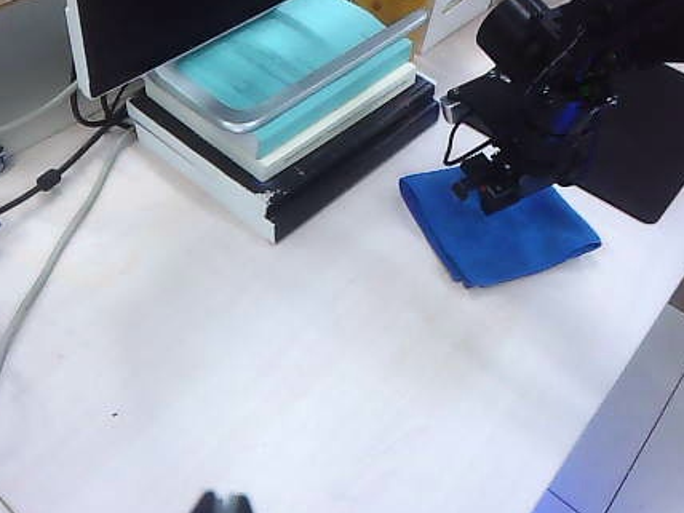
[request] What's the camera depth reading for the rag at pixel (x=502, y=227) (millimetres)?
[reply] 772
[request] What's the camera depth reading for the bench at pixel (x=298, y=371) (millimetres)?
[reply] 635
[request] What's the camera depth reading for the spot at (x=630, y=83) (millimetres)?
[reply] 987
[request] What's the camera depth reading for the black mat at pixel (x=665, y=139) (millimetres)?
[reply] 919
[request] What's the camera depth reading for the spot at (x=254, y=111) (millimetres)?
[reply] 690
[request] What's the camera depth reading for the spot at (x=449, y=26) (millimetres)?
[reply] 983
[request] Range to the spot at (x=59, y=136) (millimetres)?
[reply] 778
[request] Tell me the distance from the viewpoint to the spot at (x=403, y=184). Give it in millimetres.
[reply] 787
